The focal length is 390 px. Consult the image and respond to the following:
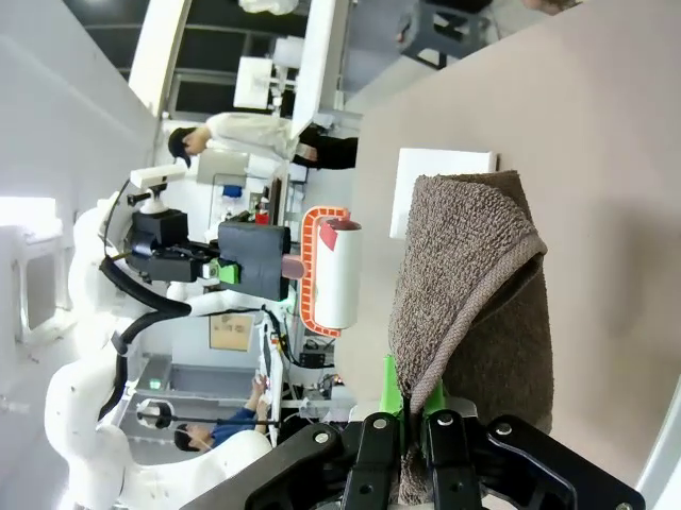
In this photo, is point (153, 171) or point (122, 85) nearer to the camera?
point (153, 171)

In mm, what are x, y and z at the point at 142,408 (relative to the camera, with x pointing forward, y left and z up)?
(2159, 1226, -906)

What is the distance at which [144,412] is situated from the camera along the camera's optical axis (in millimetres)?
2140

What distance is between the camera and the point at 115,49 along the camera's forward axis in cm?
440.8

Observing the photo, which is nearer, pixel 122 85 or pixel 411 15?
pixel 411 15

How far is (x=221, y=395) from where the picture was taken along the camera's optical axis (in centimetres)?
531.5

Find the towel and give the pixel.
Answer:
(480, 309)

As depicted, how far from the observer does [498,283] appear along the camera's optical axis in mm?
108

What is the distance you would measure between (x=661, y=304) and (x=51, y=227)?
330.5 cm

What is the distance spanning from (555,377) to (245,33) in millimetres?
6322

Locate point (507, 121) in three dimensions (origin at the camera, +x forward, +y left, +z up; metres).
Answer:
(0.358, -0.179, 0.151)

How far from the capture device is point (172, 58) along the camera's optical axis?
194.58 inches

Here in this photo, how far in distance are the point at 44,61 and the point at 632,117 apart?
303.5 centimetres

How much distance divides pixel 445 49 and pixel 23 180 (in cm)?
267.3

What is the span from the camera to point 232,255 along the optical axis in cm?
40.8

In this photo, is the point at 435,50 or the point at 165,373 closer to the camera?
the point at 435,50

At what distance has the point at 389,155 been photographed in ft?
2.160

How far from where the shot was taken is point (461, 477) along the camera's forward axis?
0.074 metres
